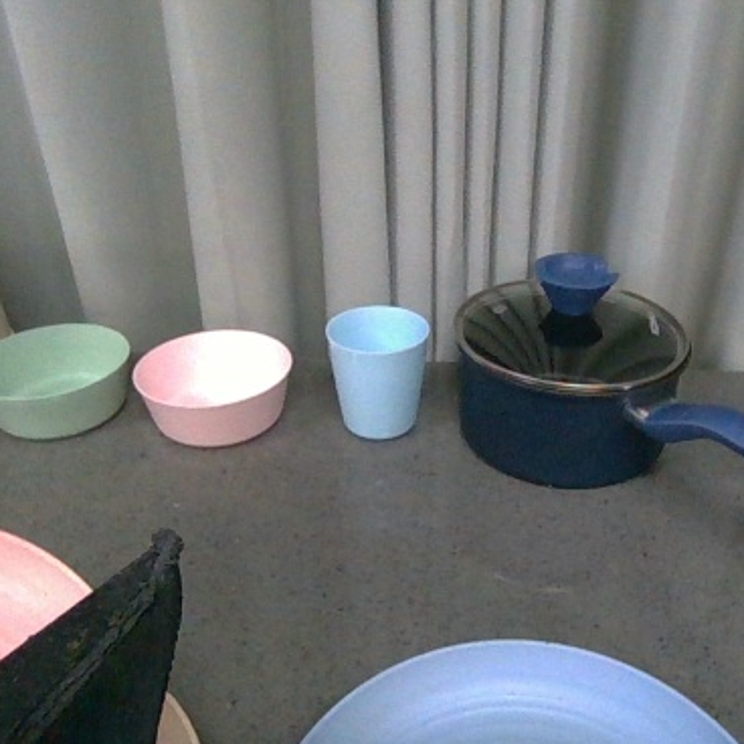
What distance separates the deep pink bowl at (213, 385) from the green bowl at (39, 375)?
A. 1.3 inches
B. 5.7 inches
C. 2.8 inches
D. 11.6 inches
B
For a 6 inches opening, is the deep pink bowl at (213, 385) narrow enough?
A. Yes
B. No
A
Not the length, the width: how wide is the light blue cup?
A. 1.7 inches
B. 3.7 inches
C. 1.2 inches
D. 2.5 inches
D
